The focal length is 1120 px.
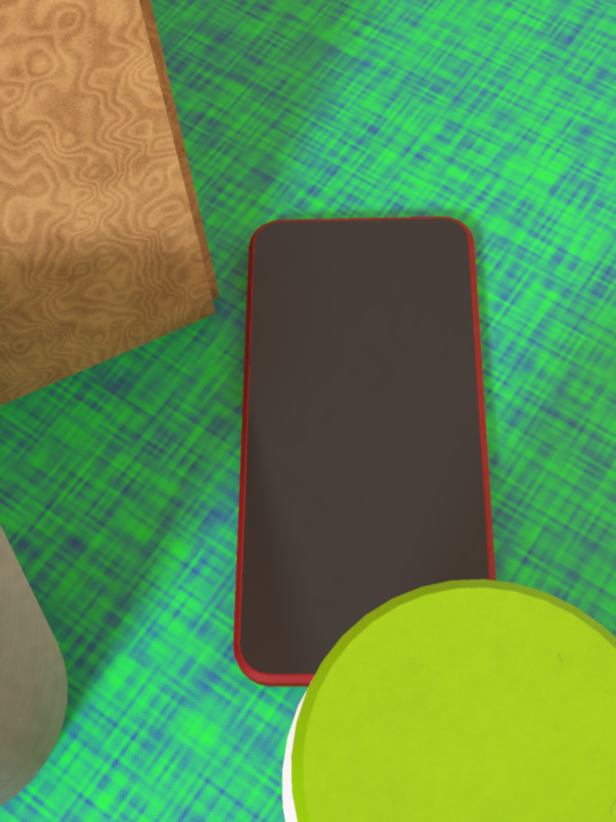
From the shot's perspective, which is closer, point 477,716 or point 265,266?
point 477,716

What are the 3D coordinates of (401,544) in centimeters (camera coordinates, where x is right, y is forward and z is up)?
(2.6, 30.8, -3.7)

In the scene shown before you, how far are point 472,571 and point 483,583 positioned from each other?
4.79 inches

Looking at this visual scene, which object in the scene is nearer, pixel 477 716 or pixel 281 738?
pixel 477 716

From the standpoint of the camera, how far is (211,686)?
0.991ft

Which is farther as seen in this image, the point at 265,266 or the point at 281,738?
the point at 265,266

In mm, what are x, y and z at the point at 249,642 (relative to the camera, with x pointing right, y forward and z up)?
(-15, 298, -62)

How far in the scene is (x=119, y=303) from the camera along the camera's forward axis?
325 mm

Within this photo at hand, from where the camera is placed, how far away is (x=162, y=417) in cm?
33.8

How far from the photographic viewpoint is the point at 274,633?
29.9cm

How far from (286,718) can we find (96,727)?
2.00 inches

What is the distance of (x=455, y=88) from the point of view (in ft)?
1.27

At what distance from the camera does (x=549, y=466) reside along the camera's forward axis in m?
0.32

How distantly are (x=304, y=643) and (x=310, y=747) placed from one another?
0.12 m

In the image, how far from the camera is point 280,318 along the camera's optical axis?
341 millimetres

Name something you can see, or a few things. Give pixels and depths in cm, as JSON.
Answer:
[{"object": "phone", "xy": [355, 432], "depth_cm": 32.3}]

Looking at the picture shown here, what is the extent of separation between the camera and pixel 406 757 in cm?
17.2
